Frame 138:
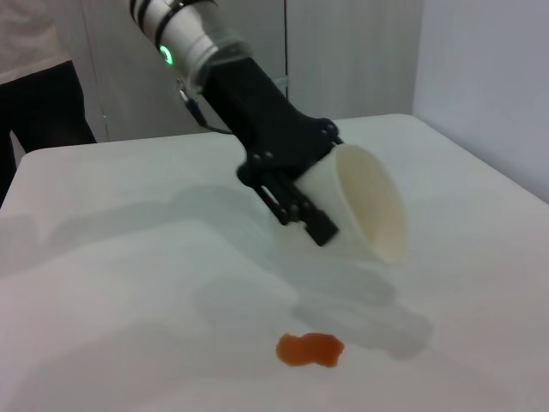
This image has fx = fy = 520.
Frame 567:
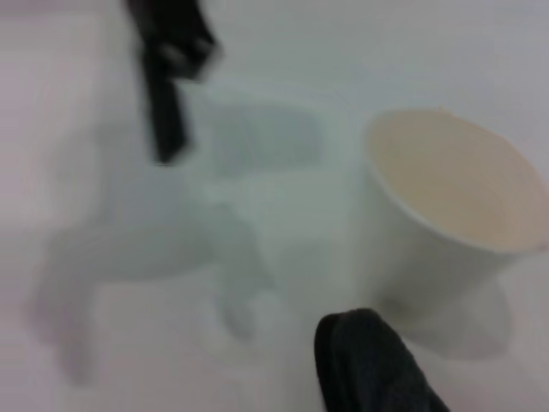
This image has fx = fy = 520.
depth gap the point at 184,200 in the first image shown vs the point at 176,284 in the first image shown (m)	0.142
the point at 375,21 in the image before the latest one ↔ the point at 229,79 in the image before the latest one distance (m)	1.078
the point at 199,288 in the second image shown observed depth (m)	0.247
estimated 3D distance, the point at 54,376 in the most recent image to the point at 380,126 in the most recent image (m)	0.168
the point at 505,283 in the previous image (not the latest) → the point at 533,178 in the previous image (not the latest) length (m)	0.225
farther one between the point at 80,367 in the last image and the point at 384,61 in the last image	point at 384,61 in the last image
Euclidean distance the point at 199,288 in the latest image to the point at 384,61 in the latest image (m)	0.247
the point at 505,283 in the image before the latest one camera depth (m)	0.470
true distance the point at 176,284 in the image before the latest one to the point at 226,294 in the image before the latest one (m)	0.048
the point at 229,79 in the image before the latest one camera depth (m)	0.360
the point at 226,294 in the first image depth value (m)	0.452
